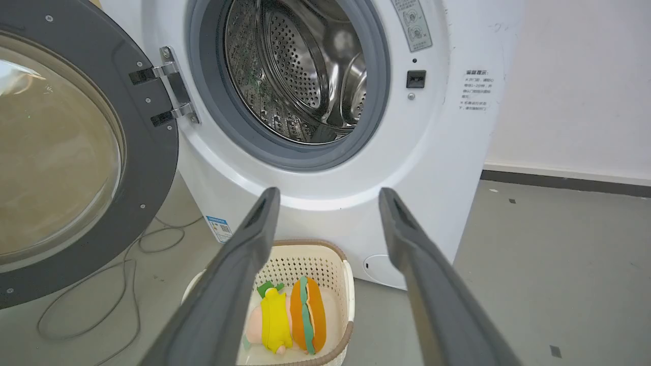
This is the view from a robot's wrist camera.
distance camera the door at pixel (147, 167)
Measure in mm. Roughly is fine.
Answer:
About 438 mm from the camera.
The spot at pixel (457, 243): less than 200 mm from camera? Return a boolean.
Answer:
False
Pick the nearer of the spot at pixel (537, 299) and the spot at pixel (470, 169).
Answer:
The spot at pixel (470, 169) is the nearer one.
